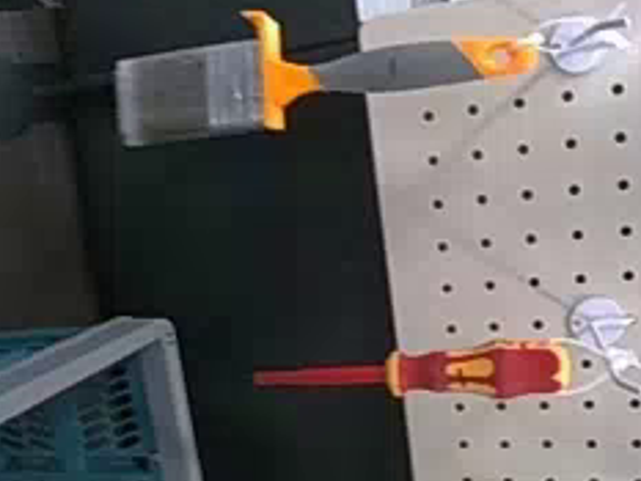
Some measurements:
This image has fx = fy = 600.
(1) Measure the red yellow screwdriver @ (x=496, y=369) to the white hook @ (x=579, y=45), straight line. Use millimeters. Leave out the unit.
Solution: 196
